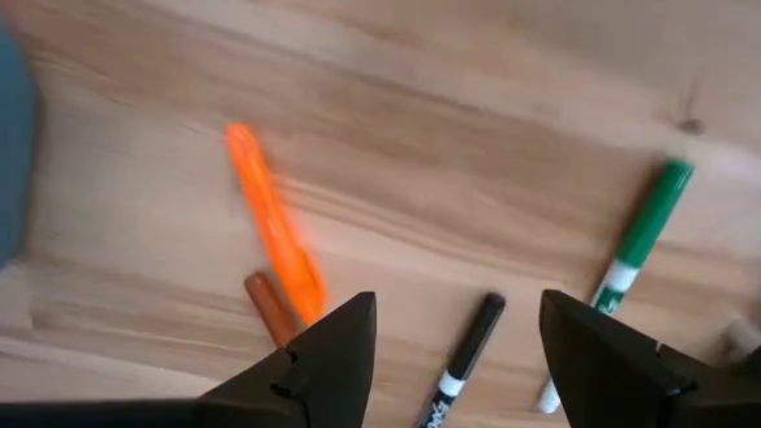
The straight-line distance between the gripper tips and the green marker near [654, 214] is 0.108 metres.
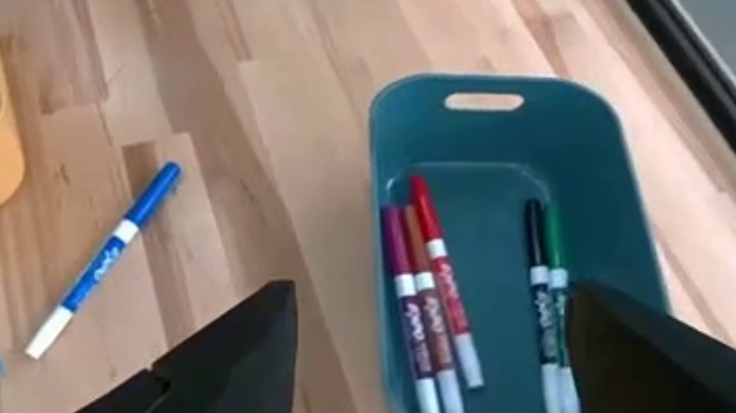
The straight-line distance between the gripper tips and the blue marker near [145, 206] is 0.334 metres.
